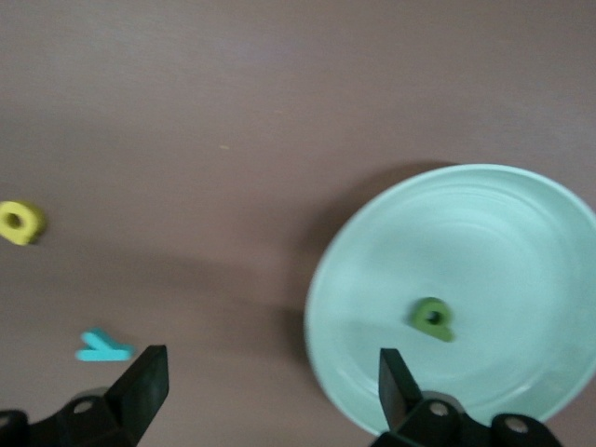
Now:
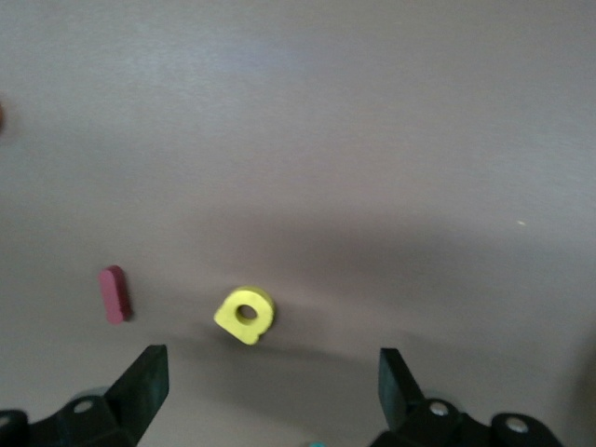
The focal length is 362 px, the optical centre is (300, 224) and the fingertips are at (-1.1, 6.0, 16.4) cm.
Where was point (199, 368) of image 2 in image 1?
out of view
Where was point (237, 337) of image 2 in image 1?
[9, 239]
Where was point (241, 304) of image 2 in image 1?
[9, 212]
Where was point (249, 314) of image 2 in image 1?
[17, 221]
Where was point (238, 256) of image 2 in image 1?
[8, 175]
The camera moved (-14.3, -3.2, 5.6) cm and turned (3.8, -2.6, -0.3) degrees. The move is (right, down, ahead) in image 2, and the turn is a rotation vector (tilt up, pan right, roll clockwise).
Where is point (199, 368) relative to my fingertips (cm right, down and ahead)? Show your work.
Same point in image 1: out of view, so can't triangulate
Depth by eye ≈ 19.0 cm
Right of the camera = (x - centre x) * depth / focal length = (199 - 300) * 19.0 / 362 = -5.3 cm
Down from the camera = (y - centre y) * depth / focal length = (368 - 224) * 19.0 / 362 = 7.6 cm
Offset = (right, down, depth) - fingertips = (-5.3, 7.6, 19.0) - (-1.1, 6.0, 16.4) = (-4.2, 1.6, 2.6) cm
Would the fingertips close on that exact spot? no
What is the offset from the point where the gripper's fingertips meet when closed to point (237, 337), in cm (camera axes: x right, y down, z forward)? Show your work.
Same point in image 1: (9, 239)
Lens distortion: small
Corrected for the turn = (9, 239) rotated by (-3.8, 2.6, 0.3) degrees = (34, 261)
Disparity in x = 34 - 237 = -203 px
Pixels from centre = 34 - 300 = -266 px
Depth = (focal length * move right - pixels from centre * move ahead) / disparity = (362 * (-14.3) - (-266) * 5.6) / (-203) = (-5176.6 - (-1489.6)) / (-203) = -3687 / (-203) = 18.2 cm
Right of the camera = (x - centre x) * depth / focal length = (237 - 300) * 18.2 / 362 = -3.2 cm
Down from the camera = (y - centre y) * depth / focal length = (337 - 224) * 18.2 / 362 = 5.7 cm
Offset = (right, down, depth) - fingertips = (-3.2, 5.7, 18.2) - (-1.1, 6.0, 16.4) = (-2.1, -0.3, 1.8) cm
Would the fingertips close on that exact spot? no
